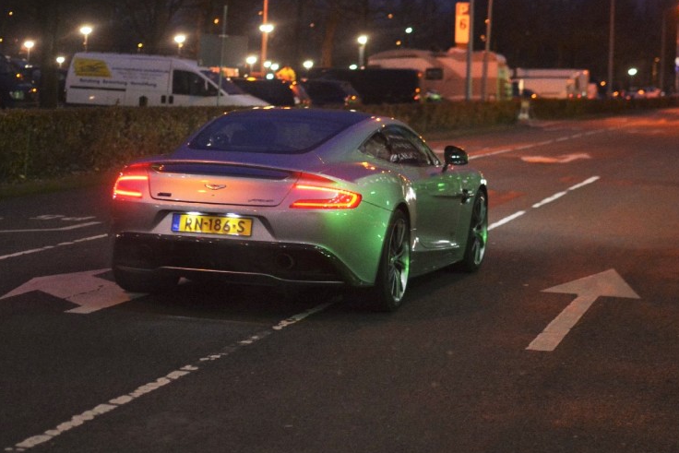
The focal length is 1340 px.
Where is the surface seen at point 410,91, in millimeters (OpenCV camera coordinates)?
(2970, -5596, 55727)

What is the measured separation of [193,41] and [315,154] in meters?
52.3

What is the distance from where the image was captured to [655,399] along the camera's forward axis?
7205 millimetres

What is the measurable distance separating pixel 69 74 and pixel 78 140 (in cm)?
1306

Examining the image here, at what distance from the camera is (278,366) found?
7.63m

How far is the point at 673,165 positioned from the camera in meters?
28.8

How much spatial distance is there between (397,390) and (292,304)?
2.67m

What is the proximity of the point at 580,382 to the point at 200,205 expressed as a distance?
9.06 feet

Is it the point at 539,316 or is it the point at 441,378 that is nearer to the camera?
the point at 441,378

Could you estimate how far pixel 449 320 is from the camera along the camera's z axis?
30.8 feet

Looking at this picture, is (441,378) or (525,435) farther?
(441,378)

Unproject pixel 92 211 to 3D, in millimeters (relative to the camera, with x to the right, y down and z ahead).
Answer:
(-3023, -181, 16463)

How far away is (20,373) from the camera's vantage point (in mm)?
7214

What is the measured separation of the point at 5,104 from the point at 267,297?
28978 mm

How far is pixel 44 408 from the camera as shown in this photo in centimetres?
649

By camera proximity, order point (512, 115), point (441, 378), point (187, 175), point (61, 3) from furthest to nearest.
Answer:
1. point (512, 115)
2. point (61, 3)
3. point (187, 175)
4. point (441, 378)

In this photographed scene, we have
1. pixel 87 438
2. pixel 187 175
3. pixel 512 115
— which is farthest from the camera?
pixel 512 115

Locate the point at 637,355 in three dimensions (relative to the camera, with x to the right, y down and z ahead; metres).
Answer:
(1.84, 0.80, 8.36)

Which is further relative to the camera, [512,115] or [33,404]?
[512,115]

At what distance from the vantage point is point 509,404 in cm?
695

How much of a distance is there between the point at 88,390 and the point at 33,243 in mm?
6443

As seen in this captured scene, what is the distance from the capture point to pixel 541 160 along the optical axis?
29.4 meters

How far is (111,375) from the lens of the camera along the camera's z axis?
23.7 feet
